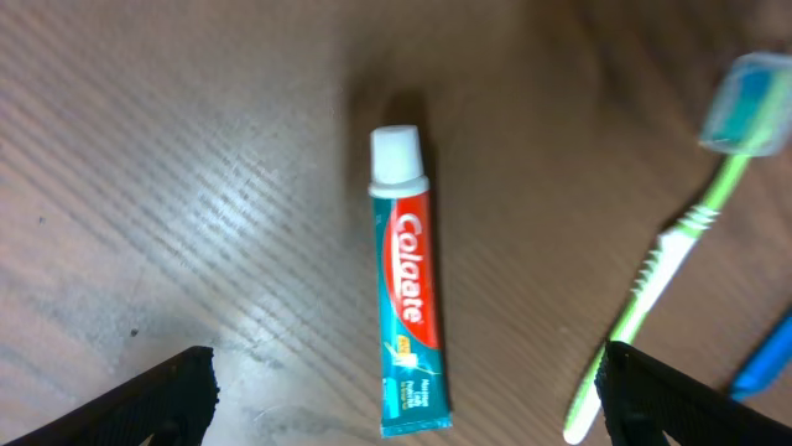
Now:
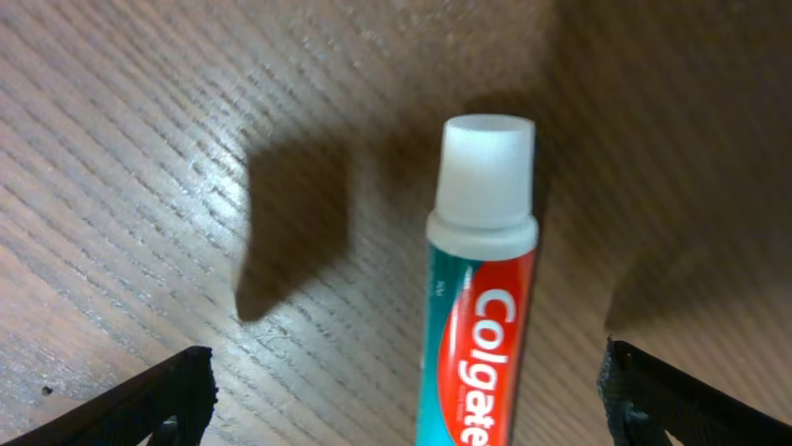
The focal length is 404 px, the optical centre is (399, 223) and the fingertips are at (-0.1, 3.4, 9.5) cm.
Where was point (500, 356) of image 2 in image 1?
[417, 256]
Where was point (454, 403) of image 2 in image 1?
[396, 291]
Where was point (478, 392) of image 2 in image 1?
[409, 281]
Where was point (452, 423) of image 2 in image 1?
[397, 306]
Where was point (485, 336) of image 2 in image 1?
[407, 243]
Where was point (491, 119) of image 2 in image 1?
[397, 130]
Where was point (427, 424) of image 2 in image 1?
[383, 312]
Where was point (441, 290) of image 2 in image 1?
[380, 220]
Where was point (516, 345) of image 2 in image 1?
[428, 245]
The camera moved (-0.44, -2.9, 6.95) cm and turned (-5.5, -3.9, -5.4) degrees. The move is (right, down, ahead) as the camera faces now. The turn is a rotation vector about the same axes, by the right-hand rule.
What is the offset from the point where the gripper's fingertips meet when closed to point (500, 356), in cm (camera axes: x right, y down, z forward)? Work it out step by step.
Match in image 1: (417, 256)
Lens distortion: small
With the camera's turn undone = (417, 256) rotated by (5.5, 3.9, 5.4) degrees = (443, 220)
Shift in y = 220 - 356 = -136 px
Pixels from centre = 220 - 223 = -3 px
Depth = (focal length · move down - pixels from centre · move ahead) / shift = (404 · (-2.9) - (-3) · 6.95) / (-136) = (-1171.6 - (-20.85)) / (-136) = -1150.75 / (-136) = 8.5 cm
Right of the camera = (x - centre x) · depth / focal length = (500 - 399) · 8.5 / 404 = 2.1 cm
Down from the camera = (y - centre y) · depth / focal length = (356 - 223) · 8.5 / 404 = 2.8 cm
Offset = (right, down, depth) - fingertips = (2.1, 2.8, 8.5) - (-0.1, 3.4, 9.5) = (2.2, -0.6, -1.0) cm
Between the fingers? maybe
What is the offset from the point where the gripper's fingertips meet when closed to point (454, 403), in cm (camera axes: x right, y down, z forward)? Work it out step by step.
Match in image 1: (396, 291)
Lens distortion: small
With the camera's turn undone = (396, 291) rotated by (5.5, 3.9, 5.4) degrees = (419, 252)
Shift in y = 252 - 403 = -151 px
Pixels from centre = 252 - 223 = 29 px
Depth = (focal length · move down - pixels from centre · move ahead) / shift = (404 · (-2.9) - 29 · 6.95) / (-151) = (-1171.6 - 201.55) / (-151) = -1373.15 / (-151) = 9.1 cm
Right of the camera = (x - centre x) · depth / focal length = (454 - 399) · 9.1 / 404 = 1.2 cm
Down from the camera = (y - centre y) · depth / focal length = (403 - 223) · 9.1 / 404 = 4.1 cm
Offset = (right, down, depth) - fingertips = (1.2, 4.1, 9.1) - (-0.1, 3.4, 9.5) = (1.3, 0.7, -0.4) cm
Between the fingers? yes
